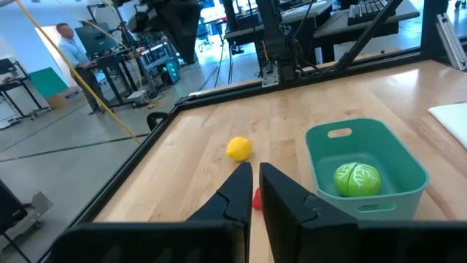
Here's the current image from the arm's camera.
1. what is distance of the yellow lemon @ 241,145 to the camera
Roughly 41.2 cm.
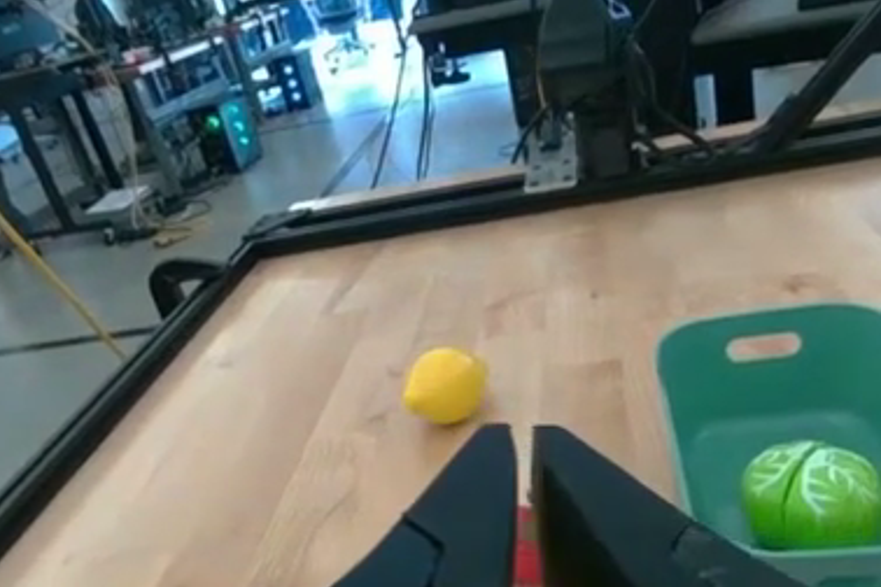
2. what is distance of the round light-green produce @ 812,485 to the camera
Roughly 26.8 cm.
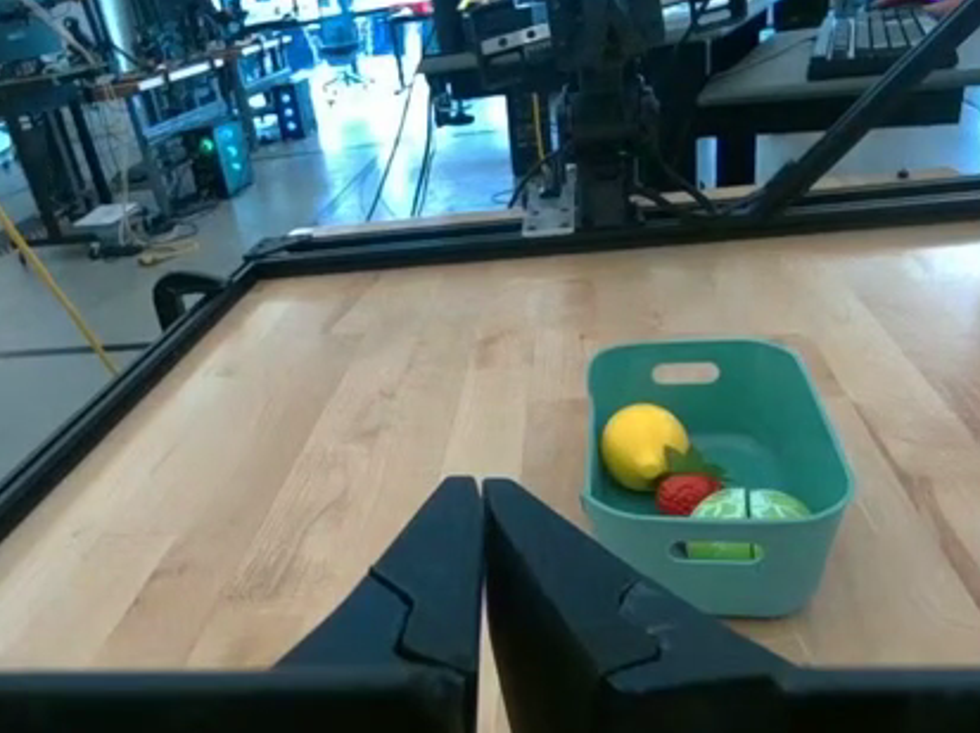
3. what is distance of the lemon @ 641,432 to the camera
Roughly 37.0 cm.
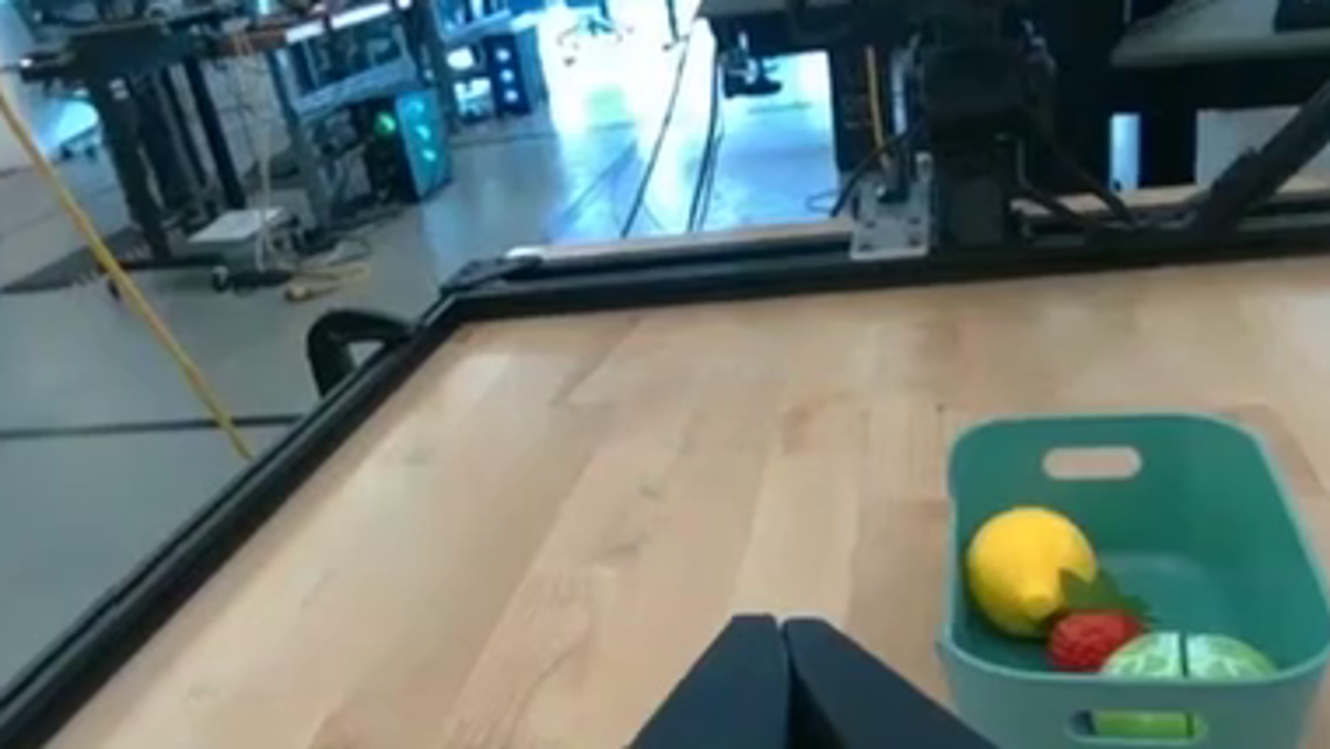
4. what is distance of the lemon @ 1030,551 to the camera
Roughly 37.0 cm.
